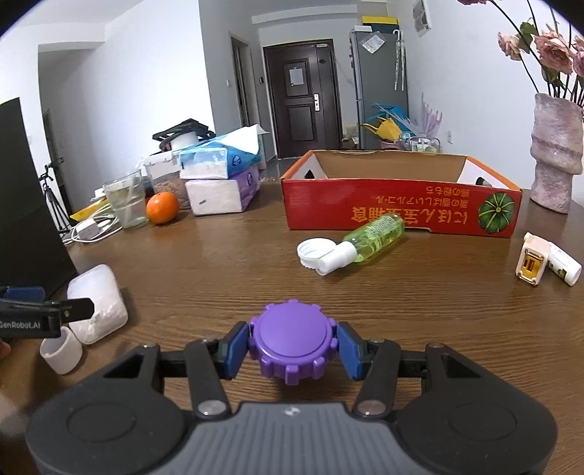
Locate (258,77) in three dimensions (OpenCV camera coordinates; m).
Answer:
(-0.571, -2.982, 3.597)

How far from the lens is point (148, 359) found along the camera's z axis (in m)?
0.075

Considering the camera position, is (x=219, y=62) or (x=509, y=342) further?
(x=219, y=62)

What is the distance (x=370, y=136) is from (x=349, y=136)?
161.5cm

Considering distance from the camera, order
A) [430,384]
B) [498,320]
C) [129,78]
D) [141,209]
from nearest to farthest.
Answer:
[430,384] < [498,320] < [141,209] < [129,78]

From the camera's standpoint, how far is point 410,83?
2.173 m

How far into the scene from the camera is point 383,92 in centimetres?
240.4

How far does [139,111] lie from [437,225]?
128.93 inches

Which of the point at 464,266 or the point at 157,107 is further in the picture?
the point at 157,107

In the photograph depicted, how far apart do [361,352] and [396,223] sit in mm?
240

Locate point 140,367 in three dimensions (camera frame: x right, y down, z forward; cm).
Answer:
(-5.2, 3.5, 7.7)

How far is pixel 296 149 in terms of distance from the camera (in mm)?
4557

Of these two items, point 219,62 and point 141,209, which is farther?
point 219,62

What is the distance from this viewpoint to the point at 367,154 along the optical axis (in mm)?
499

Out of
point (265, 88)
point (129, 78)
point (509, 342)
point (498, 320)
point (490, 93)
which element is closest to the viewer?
point (509, 342)

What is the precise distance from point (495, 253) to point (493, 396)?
30.2 cm

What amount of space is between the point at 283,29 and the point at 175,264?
16.292 ft

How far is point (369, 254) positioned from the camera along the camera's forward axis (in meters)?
0.281

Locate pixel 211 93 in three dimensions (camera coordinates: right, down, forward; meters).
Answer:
(-0.846, -1.741, 2.294)

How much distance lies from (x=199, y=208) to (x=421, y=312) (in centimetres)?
39.9

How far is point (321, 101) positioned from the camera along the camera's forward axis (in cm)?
404.5

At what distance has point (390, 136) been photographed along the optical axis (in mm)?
2281

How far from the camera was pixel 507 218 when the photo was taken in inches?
11.09
